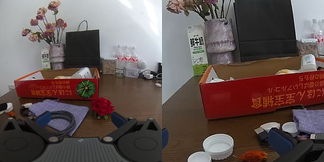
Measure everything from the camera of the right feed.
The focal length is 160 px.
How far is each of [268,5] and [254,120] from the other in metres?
0.549

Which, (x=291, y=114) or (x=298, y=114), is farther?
(x=291, y=114)

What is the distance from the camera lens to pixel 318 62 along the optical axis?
0.441 metres

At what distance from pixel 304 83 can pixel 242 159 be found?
0.601 feet

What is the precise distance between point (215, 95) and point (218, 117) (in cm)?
4.5

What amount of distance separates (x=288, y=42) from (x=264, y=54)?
124mm

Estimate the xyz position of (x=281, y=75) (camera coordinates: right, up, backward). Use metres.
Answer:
(0.068, 0.010, -0.274)

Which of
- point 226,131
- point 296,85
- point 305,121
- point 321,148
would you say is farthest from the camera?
point 296,85

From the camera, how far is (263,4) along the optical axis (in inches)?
25.17

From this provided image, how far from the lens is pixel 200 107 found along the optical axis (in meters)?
0.357

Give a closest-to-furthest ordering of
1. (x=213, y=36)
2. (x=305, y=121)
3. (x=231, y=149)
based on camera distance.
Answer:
(x=231, y=149), (x=305, y=121), (x=213, y=36)

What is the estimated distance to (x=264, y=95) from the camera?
0.282m

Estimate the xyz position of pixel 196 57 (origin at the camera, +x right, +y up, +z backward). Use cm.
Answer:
(-21.0, 10.9, -68.9)

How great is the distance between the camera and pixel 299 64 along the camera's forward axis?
1.687 ft

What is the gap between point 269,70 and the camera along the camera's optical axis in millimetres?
510

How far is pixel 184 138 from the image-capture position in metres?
0.234

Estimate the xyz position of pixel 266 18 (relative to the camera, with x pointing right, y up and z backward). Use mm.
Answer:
(108, 274, -650)

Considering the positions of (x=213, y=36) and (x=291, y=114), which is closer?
(x=291, y=114)

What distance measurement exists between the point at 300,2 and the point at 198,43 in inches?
22.57

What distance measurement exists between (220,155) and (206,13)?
1.979ft

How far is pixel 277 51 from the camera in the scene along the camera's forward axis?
679 millimetres

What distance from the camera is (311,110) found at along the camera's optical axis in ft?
0.956

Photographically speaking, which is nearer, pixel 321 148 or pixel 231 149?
pixel 321 148
